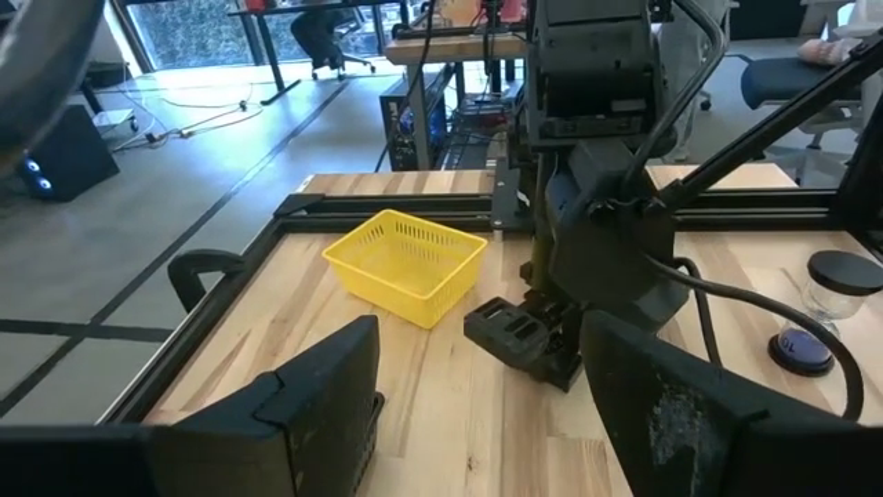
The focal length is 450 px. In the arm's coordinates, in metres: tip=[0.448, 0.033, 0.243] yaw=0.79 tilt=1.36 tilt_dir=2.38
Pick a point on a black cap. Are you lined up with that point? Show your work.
Black cap: pixel (845, 271)
Going straight down, the gripper lands: below the picture
Error right in the picture ≈ 0.275 m
Error up in the picture ≈ 0.191 m
Picture right, in the arm's axes = (cos(yaw), sin(yaw)) = (cos(0.79), sin(0.79)) = (0.704, 0.710)
Picture up, in the arm's axes = (-sin(yaw), cos(yaw)) = (-0.710, 0.704)
Move = error right × picture right + error up × picture up = 0.275 × (0.704, 0.710) + 0.191 × (-0.710, 0.704) = (0.058, 0.330) m
New position = tip + move = (0.448, 0.033) + (0.058, 0.330) = (0.506, 0.363) m
Length of the move = √(0.058² + 0.330²) = 0.335 m
Lined up (within 0.02 m)? 0.335 ≥ 0.02, so no
